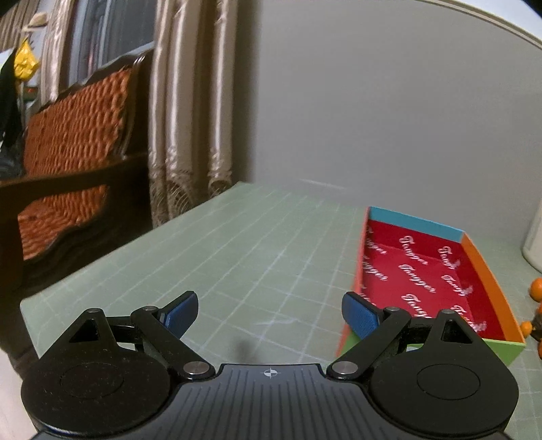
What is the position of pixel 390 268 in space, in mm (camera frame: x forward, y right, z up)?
(302, 156, -45)

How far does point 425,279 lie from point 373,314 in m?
0.236

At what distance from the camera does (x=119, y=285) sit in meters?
0.230

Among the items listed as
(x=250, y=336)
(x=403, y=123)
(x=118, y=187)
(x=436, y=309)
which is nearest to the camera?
(x=250, y=336)

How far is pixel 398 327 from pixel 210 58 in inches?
25.47

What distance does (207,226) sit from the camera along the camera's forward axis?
372mm

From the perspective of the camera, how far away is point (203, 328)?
7.83 inches

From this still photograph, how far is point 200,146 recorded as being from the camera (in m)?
0.563

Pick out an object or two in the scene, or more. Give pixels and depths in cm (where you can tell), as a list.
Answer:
- box (488, 281)
- orange (537, 288)
- curtain (190, 101): 48.7 cm

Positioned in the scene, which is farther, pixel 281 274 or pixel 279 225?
pixel 279 225

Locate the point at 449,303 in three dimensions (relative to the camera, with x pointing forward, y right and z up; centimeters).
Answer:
(23.8, 21.3, -8.2)

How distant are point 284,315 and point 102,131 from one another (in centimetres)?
72.4

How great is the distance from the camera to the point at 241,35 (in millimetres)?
492

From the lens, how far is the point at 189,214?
40.7 centimetres

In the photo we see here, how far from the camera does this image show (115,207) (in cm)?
59.9

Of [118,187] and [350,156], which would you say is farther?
[118,187]

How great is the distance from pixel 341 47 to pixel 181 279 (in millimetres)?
552

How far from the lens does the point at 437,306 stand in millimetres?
233
